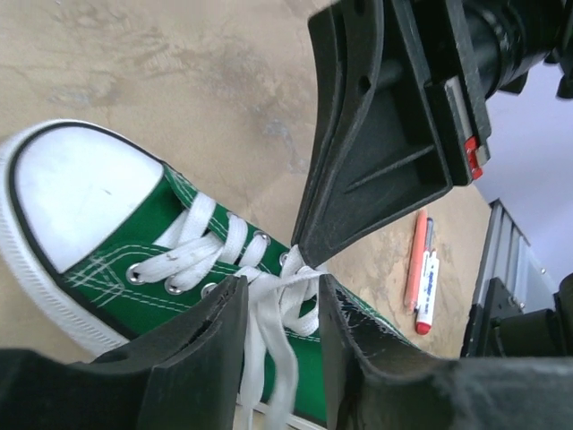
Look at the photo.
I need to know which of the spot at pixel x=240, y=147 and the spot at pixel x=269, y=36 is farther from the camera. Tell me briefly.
The spot at pixel x=269, y=36 is deeper.
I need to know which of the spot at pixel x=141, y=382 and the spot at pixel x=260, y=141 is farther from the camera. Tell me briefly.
The spot at pixel x=260, y=141 is deeper.
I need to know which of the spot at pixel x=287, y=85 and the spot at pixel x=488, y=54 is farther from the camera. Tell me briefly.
The spot at pixel x=287, y=85 is deeper.
